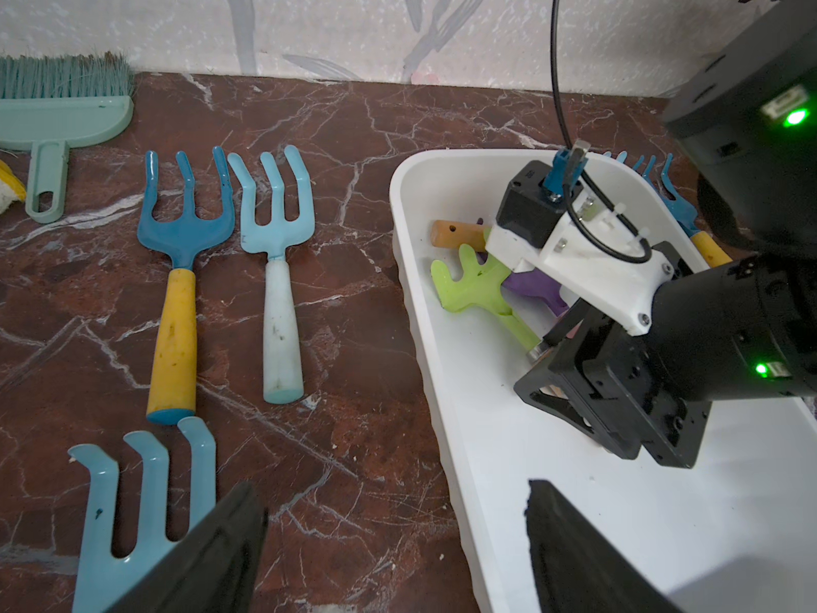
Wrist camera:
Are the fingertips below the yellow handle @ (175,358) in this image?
Yes.

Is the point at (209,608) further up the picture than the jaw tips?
No.

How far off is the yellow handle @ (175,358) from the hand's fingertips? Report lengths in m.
Around 0.183 m, I'd say.

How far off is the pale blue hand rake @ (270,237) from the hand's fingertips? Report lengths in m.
Around 0.240 m, I'd say.

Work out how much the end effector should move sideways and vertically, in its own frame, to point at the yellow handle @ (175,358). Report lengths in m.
Move 0.136 m to the left and 0.038 m down.

